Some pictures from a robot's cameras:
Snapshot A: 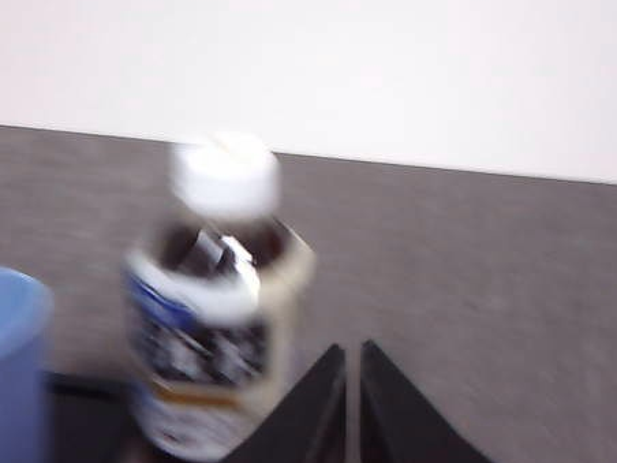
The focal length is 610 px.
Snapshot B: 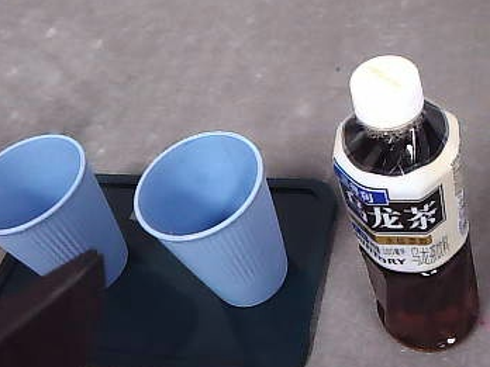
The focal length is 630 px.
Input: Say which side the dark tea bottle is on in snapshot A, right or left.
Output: Left.
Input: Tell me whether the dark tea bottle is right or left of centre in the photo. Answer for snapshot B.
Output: Right.
